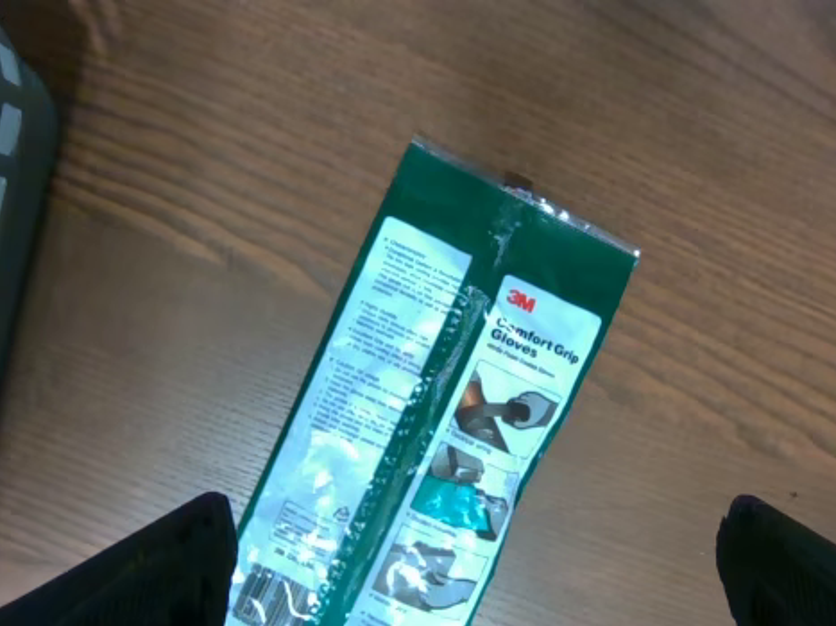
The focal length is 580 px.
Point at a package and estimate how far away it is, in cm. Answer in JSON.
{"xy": [478, 303], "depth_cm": 30.6}
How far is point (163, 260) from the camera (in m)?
0.307
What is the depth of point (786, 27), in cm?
32.6
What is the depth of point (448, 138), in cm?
31.5
